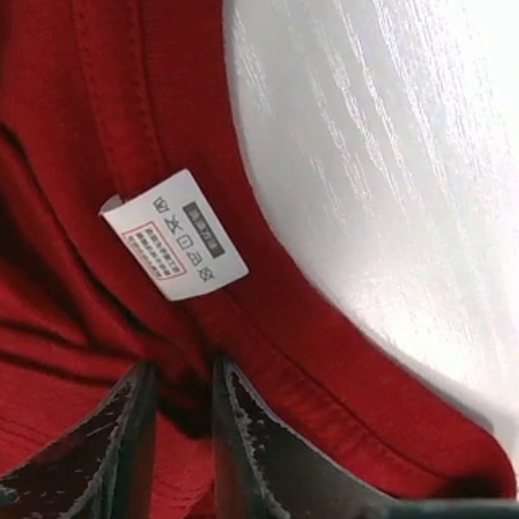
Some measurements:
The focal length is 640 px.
Give the pixel coordinates of the collar.
Answer: (181, 375)
